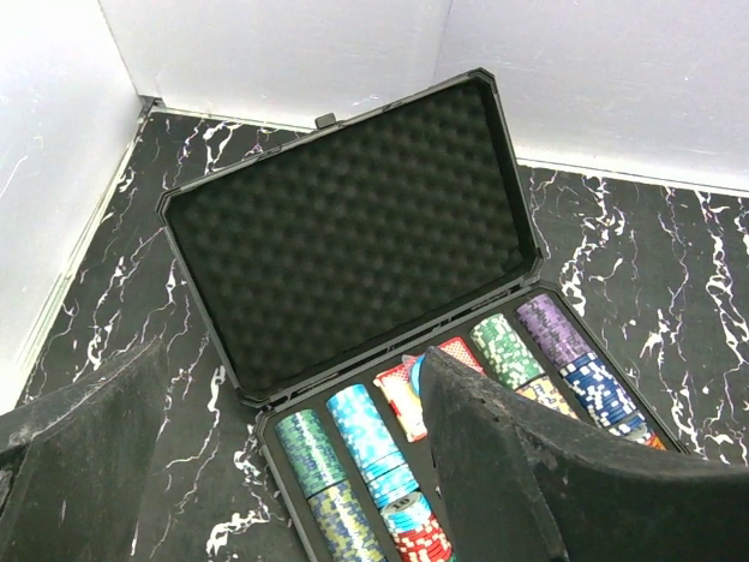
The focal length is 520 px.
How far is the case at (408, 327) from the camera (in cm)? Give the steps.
Real size ≈ 32.0 cm
Endpoints: (244, 401), (538, 269)
Apparent size = √((538 − 244)² + (401 − 269)²) = 322 px
Depth = focal length × real size ÷ apparent size = 520 × 32.0 ÷ 322 = 51.7 cm
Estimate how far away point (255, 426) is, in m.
0.521
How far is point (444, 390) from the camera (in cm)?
12.4
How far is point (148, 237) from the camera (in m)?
0.629
